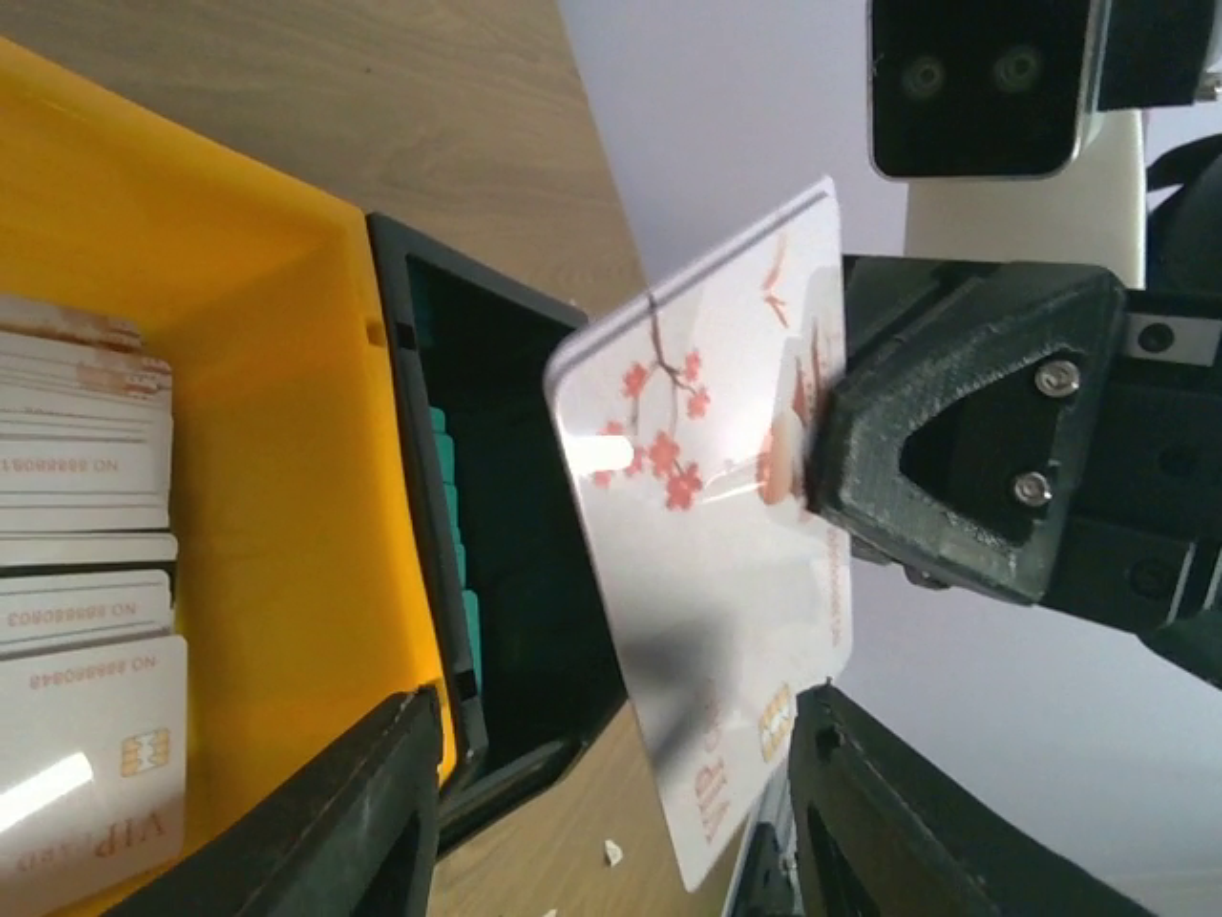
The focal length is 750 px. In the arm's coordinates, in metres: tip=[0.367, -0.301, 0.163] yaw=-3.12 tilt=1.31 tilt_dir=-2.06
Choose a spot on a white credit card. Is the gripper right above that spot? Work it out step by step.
White credit card: pixel (69, 610)
Where the gripper would land: (614, 735)
Gap right in the picture ~ -0.008 m
Gap up in the picture ~ 0.041 m
Picture right, in the arm's axes = (cos(yaw), sin(yaw)) = (cos(-3.12), sin(-3.12)) = (-1.000, -0.022)
Picture up, in the arm's axes = (-sin(yaw), cos(yaw)) = (0.022, -1.000)
Move = gap right * picture right + gap up * picture up = -0.008 * (-1.000, -0.022) + 0.041 * (0.022, -1.000) = (0.009, -0.041) m
Target = tip + move = (0.367, -0.301) + (0.009, -0.041) = (0.376, -0.342) m
Distance to move = sqrt(0.009**2 + (-0.041)**2) = 0.042 m
Lined up (within 0.02 m)? 0.042 >= 0.02, so no
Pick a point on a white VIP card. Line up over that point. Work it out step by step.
White VIP card: pixel (684, 396)
Where the gripper would land: (614, 735)
Gap right in the picture ~ -0.027 m (measured parallel to the ground, though from here the point appears right of the landing spot)
Gap up in the picture ~ 0.028 m
Picture right, in the arm's axes = (cos(yaw), sin(yaw)) = (cos(-3.12), sin(-3.12)) = (-1.000, -0.022)
Picture up, in the arm's axes = (-sin(yaw), cos(yaw)) = (0.022, -1.000)
Move = gap right * picture right + gap up * picture up = -0.027 * (-1.000, -0.022) + 0.028 * (0.022, -1.000) = (0.028, -0.027) m
Target = tip + move = (0.367, -0.301) + (0.028, -0.027) = (0.395, -0.328) m
Distance to move = sqrt(0.028**2 + (-0.027)**2) = 0.039 m
Lined up before moving (within 0.02 m)? 0.039 >= 0.02, so no
